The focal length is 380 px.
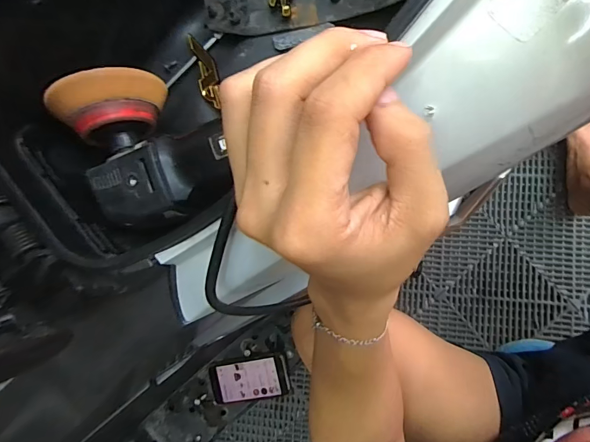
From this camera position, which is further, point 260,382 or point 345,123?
point 260,382

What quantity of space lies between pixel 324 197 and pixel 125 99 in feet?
0.97

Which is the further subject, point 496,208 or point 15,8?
point 496,208

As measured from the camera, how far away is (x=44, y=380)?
0.40 meters

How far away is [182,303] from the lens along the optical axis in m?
0.32

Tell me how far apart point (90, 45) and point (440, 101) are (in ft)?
1.16

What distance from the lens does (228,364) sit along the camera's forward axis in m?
0.63

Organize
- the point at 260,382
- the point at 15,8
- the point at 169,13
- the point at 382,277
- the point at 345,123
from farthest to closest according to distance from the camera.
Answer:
the point at 260,382, the point at 169,13, the point at 15,8, the point at 382,277, the point at 345,123

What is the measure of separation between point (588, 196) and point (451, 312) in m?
0.37

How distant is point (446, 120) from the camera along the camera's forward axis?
0.17 metres

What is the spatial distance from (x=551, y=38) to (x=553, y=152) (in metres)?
0.79

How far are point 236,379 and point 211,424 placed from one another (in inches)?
3.60

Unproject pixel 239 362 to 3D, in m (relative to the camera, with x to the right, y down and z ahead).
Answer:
(-0.081, 0.225, 0.624)

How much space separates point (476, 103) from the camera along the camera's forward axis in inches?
6.28

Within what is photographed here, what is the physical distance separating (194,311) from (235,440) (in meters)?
0.73

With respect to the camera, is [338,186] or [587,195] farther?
[587,195]

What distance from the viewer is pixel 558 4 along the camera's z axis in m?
0.13

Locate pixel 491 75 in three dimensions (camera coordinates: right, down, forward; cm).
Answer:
(8.5, -6.3, 15.2)

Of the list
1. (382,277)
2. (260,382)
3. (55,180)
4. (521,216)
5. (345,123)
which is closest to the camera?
(345,123)

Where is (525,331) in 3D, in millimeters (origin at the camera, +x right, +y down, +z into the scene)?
(511, 245, 773)

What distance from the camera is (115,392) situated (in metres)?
0.49

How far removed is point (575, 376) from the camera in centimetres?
46.8

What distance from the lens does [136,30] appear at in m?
0.41
